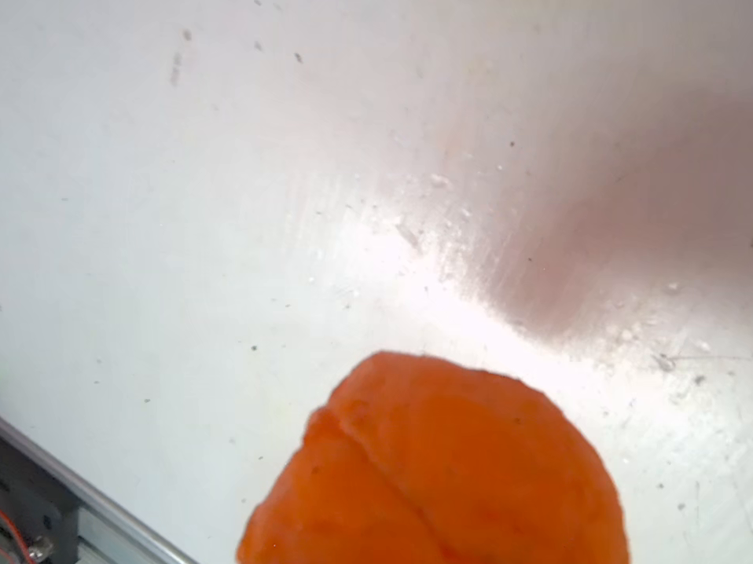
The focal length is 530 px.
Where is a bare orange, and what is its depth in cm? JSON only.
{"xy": [433, 530], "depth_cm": 6.7}
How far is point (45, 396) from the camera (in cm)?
25.8
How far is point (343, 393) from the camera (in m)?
0.08
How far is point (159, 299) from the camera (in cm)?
20.3
